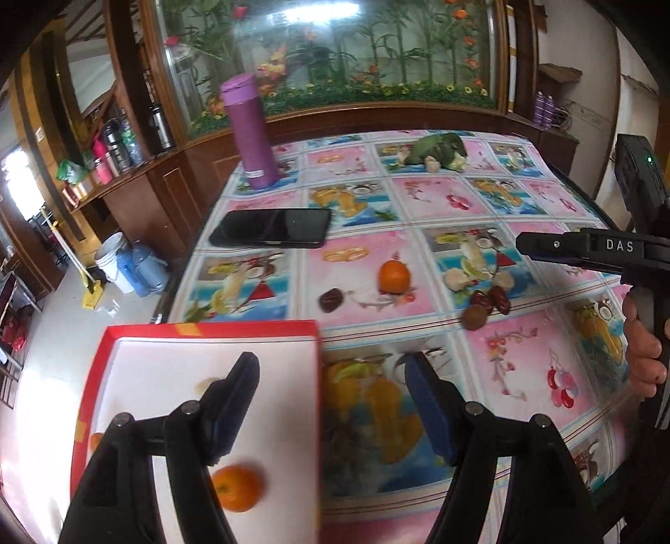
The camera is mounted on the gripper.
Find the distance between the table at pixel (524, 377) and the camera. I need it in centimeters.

17 centimeters.

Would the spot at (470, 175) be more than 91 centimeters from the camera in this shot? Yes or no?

No.

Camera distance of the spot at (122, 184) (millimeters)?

991 millimeters.

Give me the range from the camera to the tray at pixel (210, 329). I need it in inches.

8 inches.

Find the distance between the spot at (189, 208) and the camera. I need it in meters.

1.30 meters.

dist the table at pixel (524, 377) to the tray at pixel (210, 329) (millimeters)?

288 millimeters.

